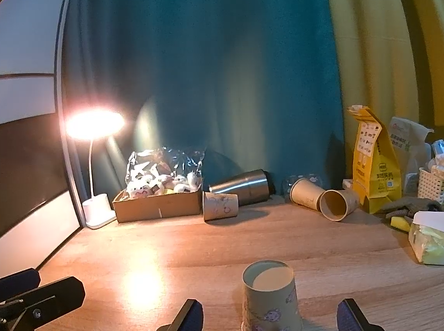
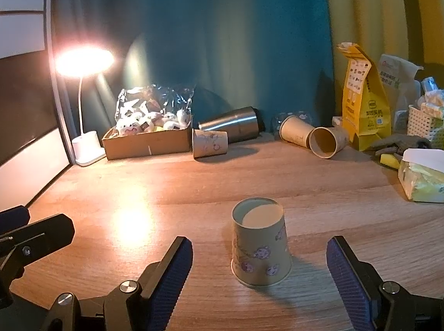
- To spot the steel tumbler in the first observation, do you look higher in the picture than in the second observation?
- no
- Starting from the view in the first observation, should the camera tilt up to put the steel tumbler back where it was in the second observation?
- no
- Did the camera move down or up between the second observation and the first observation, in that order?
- up
